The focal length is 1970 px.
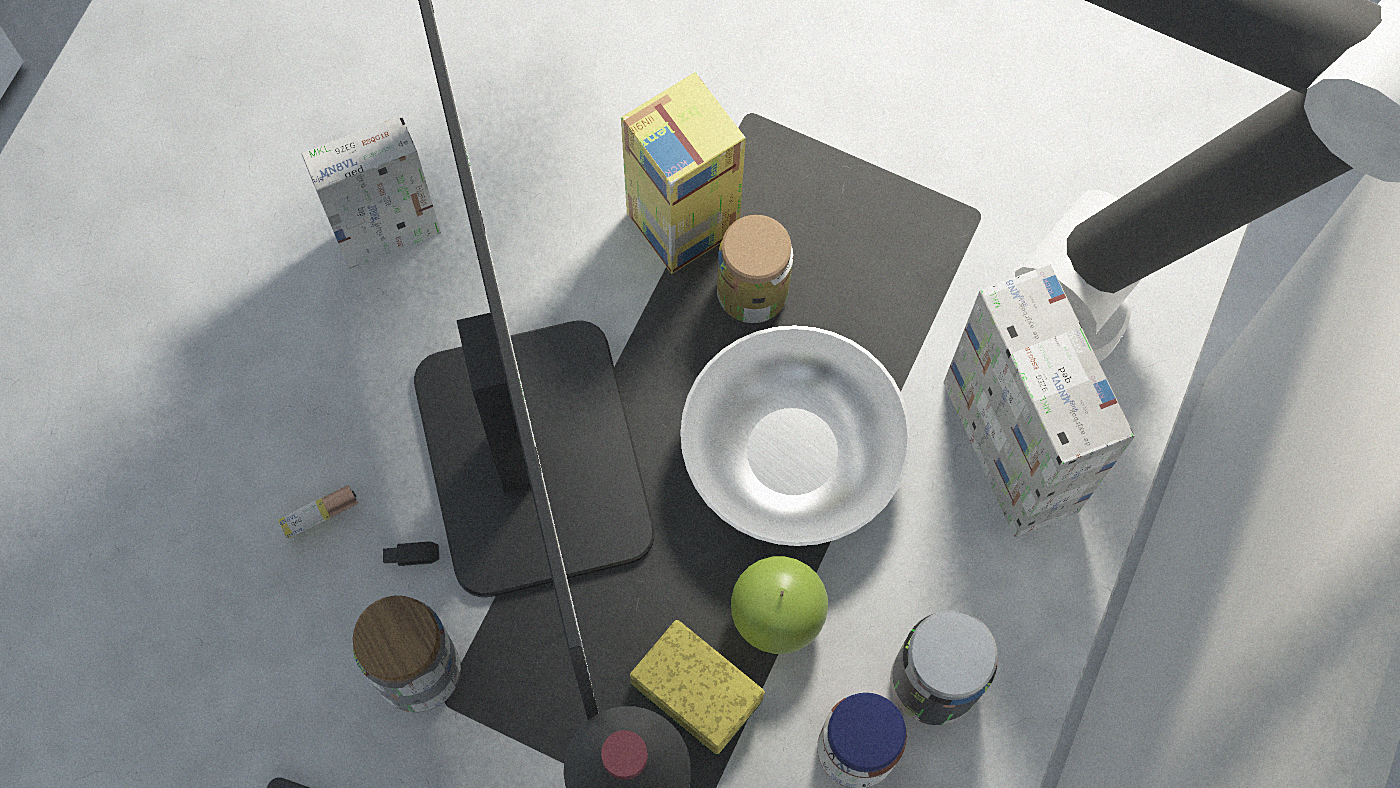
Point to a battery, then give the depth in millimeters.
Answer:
(318, 511), 1639 millimeters

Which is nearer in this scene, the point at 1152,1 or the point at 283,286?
the point at 1152,1

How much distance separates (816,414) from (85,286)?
64.7cm

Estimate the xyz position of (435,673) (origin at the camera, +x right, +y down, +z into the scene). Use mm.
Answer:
(-202, 214, 1506)

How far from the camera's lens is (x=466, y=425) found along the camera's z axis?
1672mm

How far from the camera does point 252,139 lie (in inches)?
69.53

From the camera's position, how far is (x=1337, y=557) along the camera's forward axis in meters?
1.488

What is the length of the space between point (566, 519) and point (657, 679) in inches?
6.41

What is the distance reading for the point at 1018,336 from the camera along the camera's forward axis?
4.860 feet

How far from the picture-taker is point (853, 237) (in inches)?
68.56

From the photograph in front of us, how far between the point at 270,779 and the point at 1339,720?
82.6cm

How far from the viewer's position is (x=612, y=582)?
1640 millimetres

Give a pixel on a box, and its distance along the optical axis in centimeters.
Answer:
[682, 171], 155.2 centimeters

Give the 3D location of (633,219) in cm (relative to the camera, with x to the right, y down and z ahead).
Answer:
(-5.9, -15.4, 173.7)

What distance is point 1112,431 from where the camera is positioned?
4.785 feet

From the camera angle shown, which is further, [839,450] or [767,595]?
[839,450]

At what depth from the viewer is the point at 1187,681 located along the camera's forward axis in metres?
1.903

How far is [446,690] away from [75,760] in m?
0.307

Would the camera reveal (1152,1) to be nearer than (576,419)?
Yes
